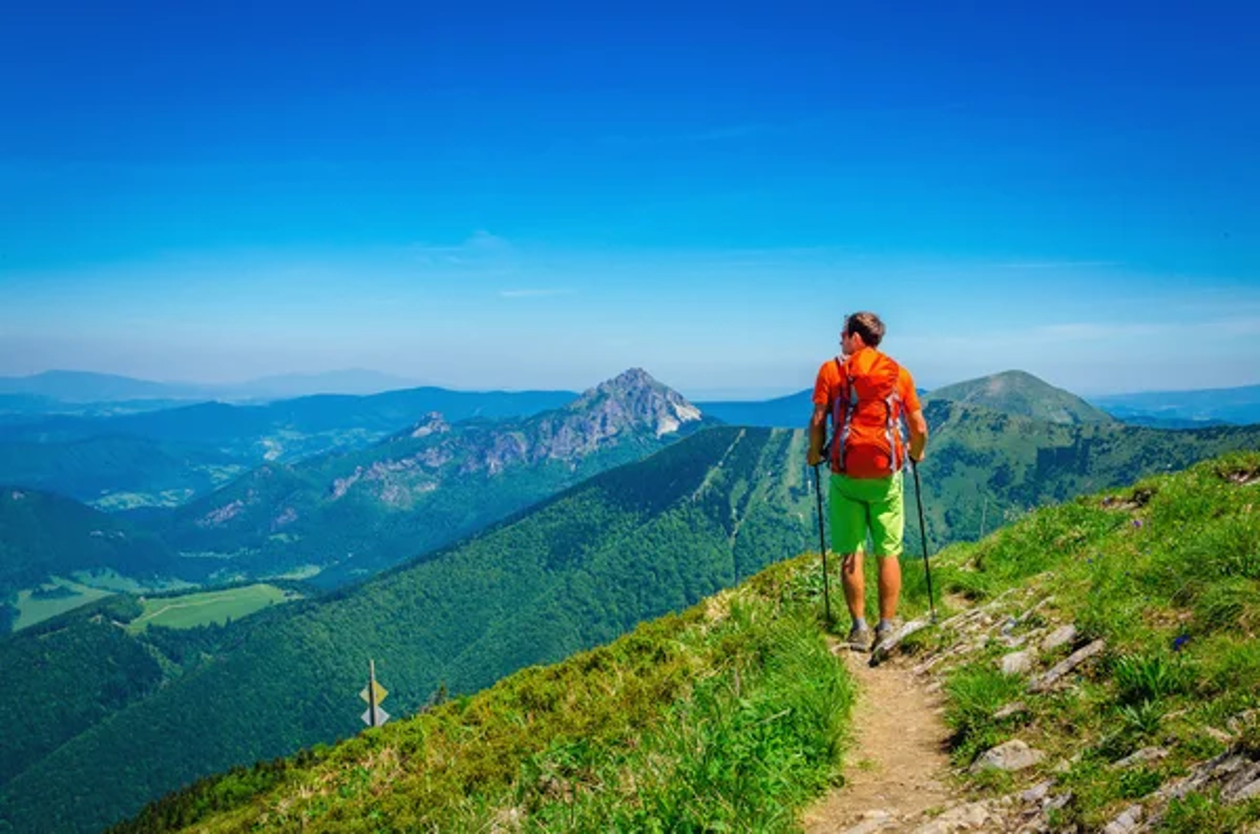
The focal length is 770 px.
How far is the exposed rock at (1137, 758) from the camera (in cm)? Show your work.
Edge pixels: (1112, 764), (1168, 749)
Actual size ≈ 37.5 cm
Size in the image = √((1168 - 1112)² + (764 - 749)²) = 58 px
Depth = focal length · actual size / size in the image = 770 · 37.5 / 58 = 497.8 cm
